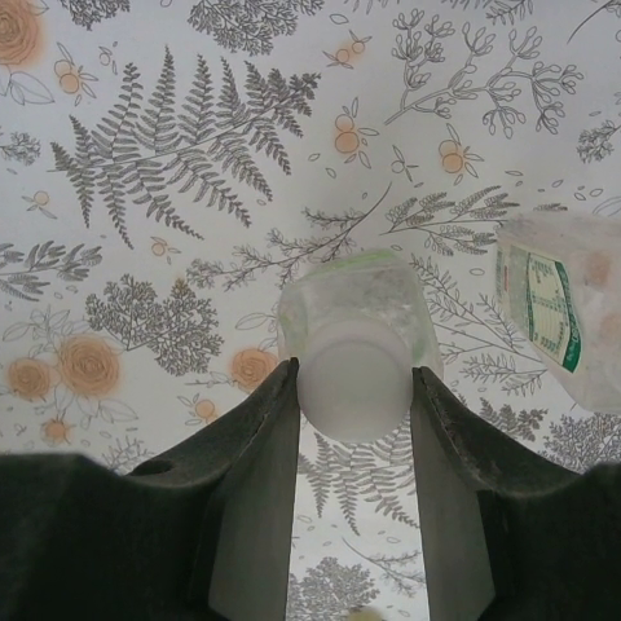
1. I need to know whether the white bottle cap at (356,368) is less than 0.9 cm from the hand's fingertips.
no
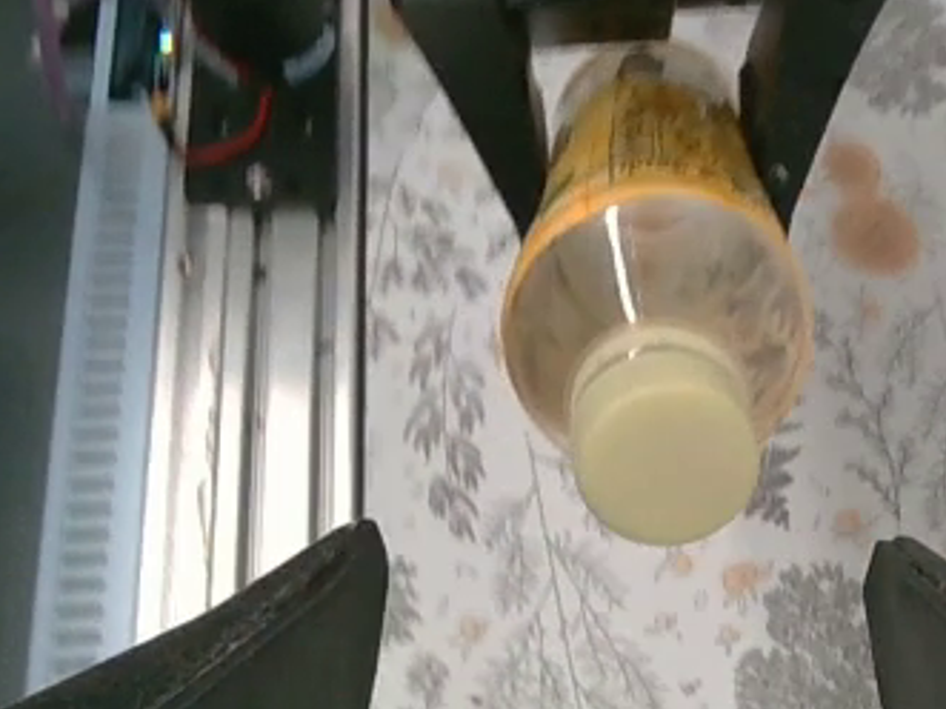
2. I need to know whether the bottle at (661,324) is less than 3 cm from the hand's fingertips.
no
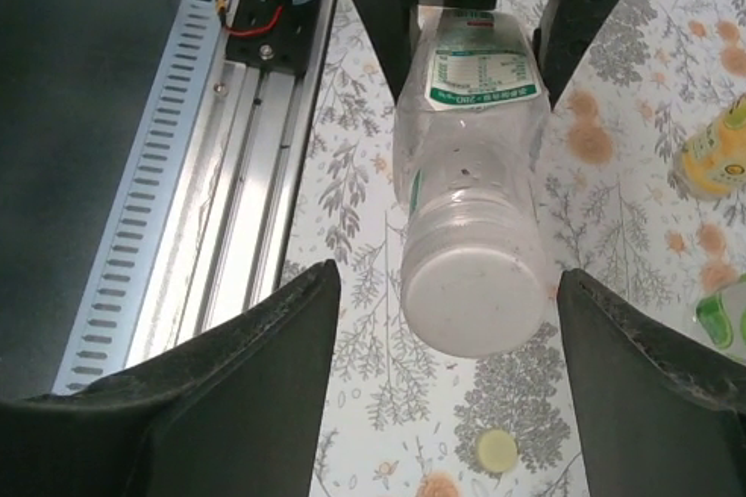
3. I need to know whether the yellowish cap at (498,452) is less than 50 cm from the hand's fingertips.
yes
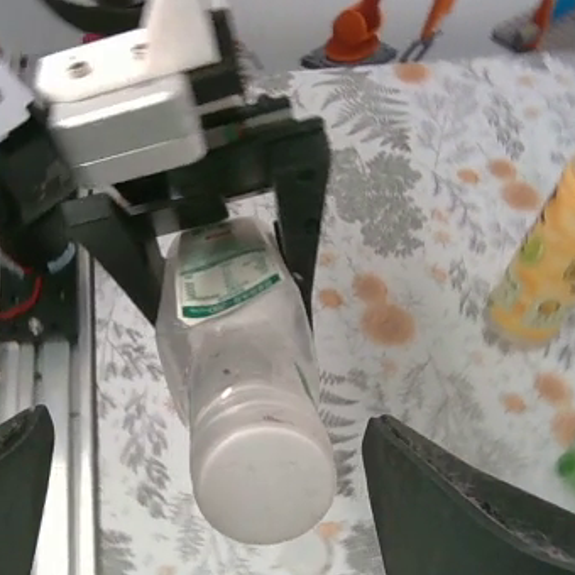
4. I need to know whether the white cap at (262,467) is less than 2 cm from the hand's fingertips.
no
